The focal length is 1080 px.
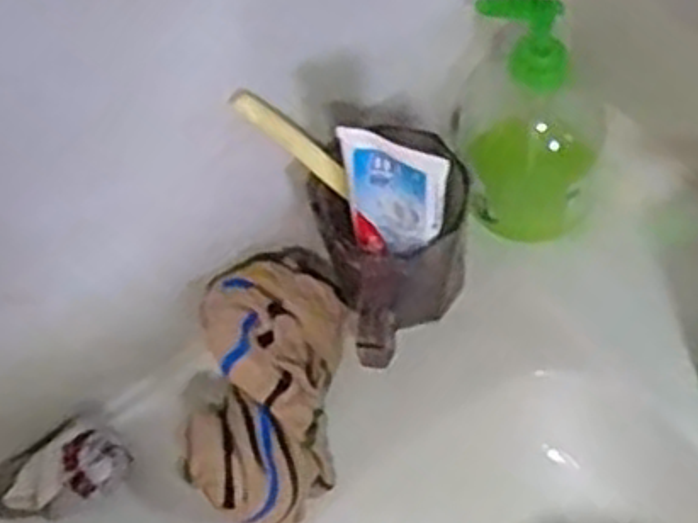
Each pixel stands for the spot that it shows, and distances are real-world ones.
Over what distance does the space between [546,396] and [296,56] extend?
24.0 cm

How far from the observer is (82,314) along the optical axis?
556 millimetres

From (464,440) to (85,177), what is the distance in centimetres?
25.0

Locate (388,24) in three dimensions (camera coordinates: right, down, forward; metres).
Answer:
(0.021, -0.118, 0.549)

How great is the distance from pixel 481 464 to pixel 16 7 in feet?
1.116

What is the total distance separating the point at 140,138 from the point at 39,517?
0.210 meters

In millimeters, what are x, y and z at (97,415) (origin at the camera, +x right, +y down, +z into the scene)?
(-126, 81, 609)

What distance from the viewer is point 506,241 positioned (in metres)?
0.641

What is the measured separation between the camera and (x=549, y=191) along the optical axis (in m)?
0.630

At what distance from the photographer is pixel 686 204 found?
623 mm

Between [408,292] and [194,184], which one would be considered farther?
[408,292]

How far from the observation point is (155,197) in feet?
1.740

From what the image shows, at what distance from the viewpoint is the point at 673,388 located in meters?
0.606

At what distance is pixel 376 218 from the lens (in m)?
0.544

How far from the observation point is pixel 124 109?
47.8cm

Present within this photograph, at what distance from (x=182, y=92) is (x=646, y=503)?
0.344m

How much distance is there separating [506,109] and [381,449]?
210 mm

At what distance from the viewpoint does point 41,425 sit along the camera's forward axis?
0.590 meters

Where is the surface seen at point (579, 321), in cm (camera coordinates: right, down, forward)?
(13.6, 3.6, 62.5)
